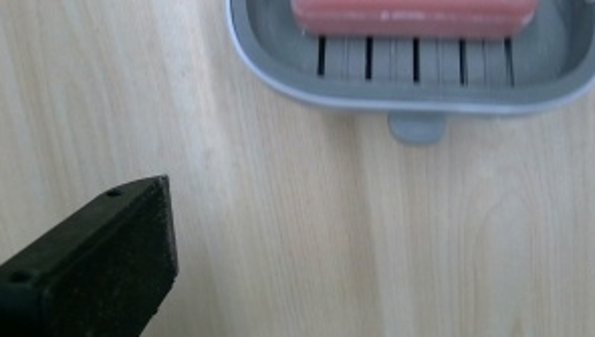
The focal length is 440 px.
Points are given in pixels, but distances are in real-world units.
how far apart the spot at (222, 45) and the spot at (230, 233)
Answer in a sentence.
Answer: The distance of the spot at (222, 45) from the spot at (230, 233) is about 88 millimetres.
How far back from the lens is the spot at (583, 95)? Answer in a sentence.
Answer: The range from the camera to the spot at (583, 95) is 186 millimetres.
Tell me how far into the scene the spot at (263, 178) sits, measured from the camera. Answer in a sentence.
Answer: The image puts the spot at (263, 178) at a depth of 209 millimetres.
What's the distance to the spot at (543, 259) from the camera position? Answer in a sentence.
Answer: The image puts the spot at (543, 259) at a depth of 206 millimetres.
